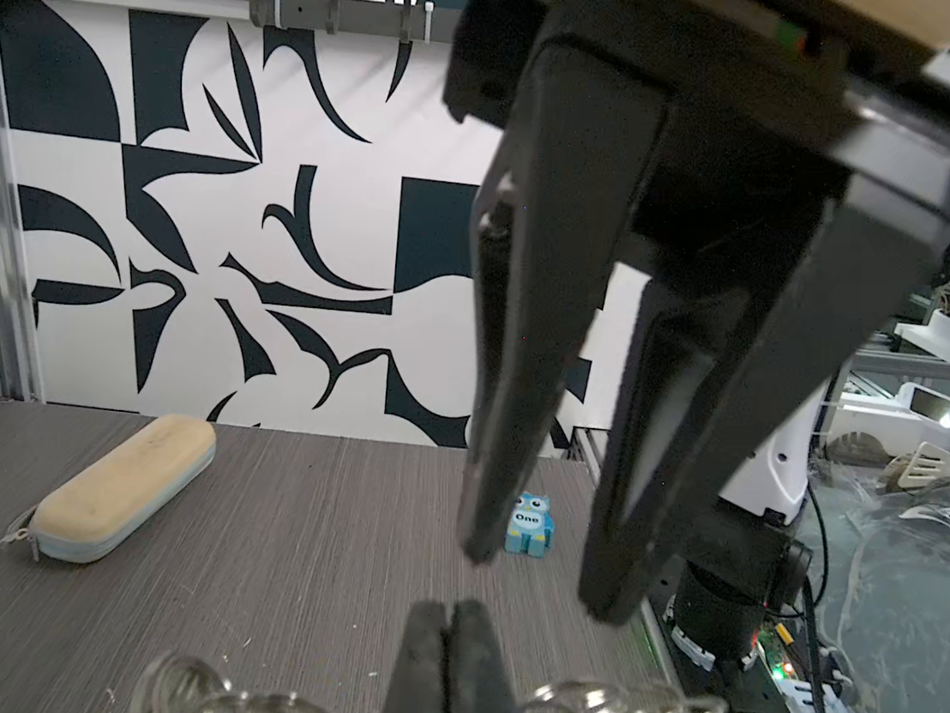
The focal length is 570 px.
open gripper how much for the beige pencil case at [125, 488] (m)?
Answer: 0.074 metres
